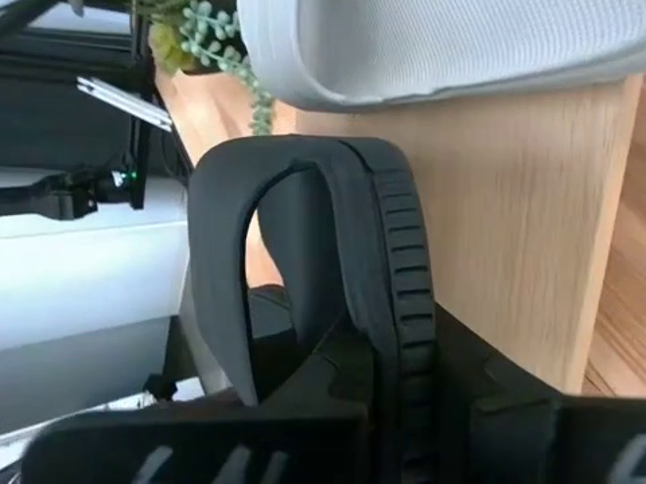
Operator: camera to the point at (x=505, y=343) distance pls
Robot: 170 millimeters
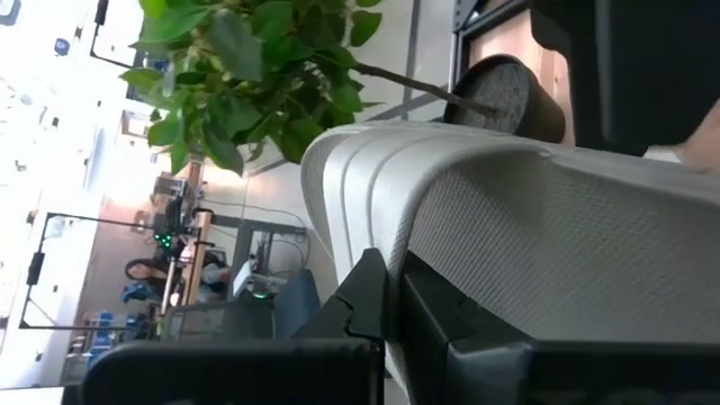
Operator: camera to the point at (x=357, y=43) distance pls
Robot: 255 millimeters
